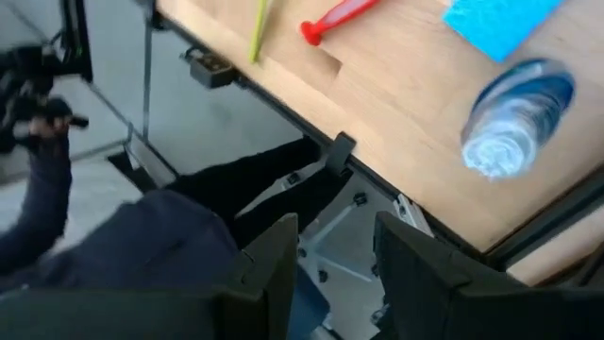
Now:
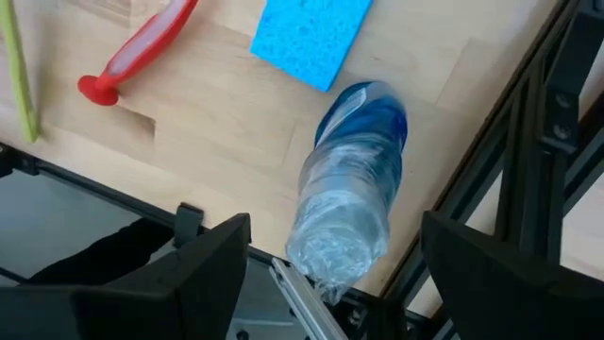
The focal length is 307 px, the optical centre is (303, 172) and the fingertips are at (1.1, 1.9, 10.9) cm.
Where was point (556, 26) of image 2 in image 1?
out of view
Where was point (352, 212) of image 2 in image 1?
[517, 135]
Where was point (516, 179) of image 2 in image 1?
out of view
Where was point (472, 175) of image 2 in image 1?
out of view
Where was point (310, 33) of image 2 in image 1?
[503, 10]
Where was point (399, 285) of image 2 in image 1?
[507, 247]
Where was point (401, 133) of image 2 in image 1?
[565, 101]
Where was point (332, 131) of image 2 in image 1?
[507, 90]
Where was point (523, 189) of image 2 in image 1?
out of view
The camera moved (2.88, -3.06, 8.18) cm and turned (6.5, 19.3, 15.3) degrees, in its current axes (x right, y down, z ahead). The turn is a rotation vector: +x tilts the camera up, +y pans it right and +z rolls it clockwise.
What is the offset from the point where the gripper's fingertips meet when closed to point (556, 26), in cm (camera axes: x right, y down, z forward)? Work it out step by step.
In image 1: out of view, so can't triangulate
Depth: about 17.7 cm
Right of the camera: about 14.8 cm
Down from the camera: about -8.5 cm
From the fingertips = (right, down, depth) - fingertips = (14.8, -8.5, 17.7) - (1.1, 1.9, 10.9) = (13.7, -10.4, 6.8) cm
Between the fingers? no
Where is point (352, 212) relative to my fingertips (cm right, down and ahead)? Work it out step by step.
In image 1: (517, 135)
Lens distortion: small
With the camera's turn undone = (517, 135) rotated by (-6.5, -19.3, -15.3) degrees = (378, 139)
Parallax in y = 139 - 212 = -73 px
Pixels from centre = 139 - 172 = -33 px
Depth = (focal length * move down - pixels from centre * move ahead) / parallax = (307 * (-3.06) - (-33) * 8.18) / (-73) = (-939.42 - (-269.94)) / (-73) = -669.48 / (-73) = 9.2 cm
Right of the camera = (x - centre x) * depth / focal length = (352 - 303) * 9.2 / 307 = 1.5 cm
Down from the camera = (y - centre y) * depth / focal length = (212 - 172) * 9.2 / 307 = 1.2 cm
From the fingertips = (right, down, depth) - fingertips = (1.5, 1.2, 9.2) - (1.1, 1.9, 10.9) = (0.4, -0.7, -1.7) cm
Between the fingers? maybe
